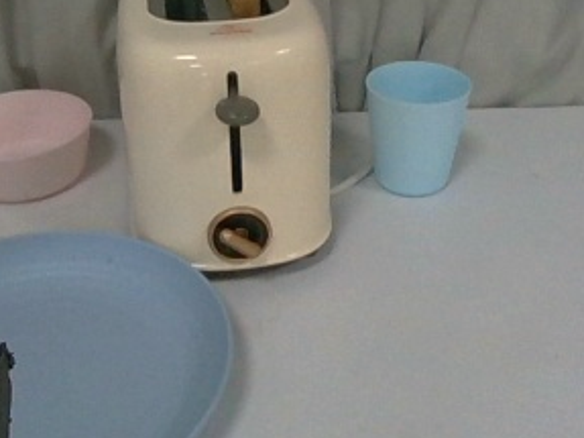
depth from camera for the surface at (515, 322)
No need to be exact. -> 51 cm from the camera.
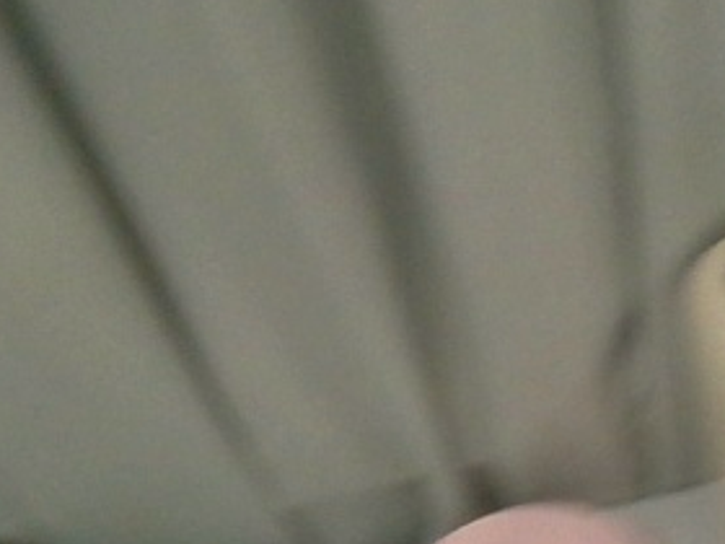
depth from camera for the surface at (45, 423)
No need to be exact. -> 44 cm from the camera.
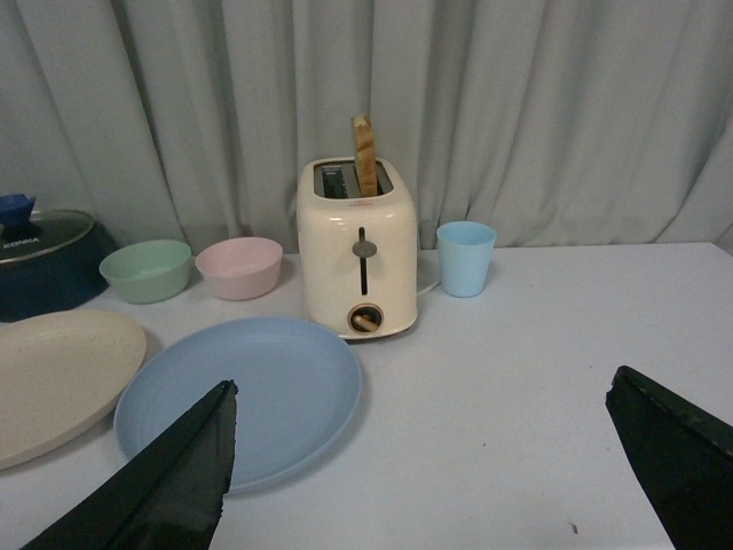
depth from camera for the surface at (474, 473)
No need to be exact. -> 38 cm from the camera.
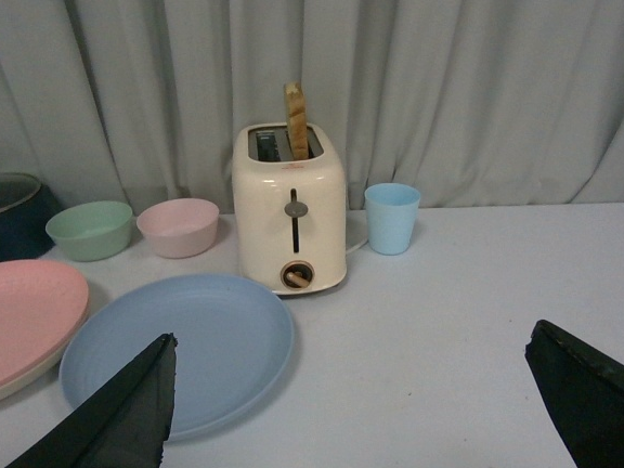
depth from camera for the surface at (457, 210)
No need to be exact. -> 74 cm from the camera.
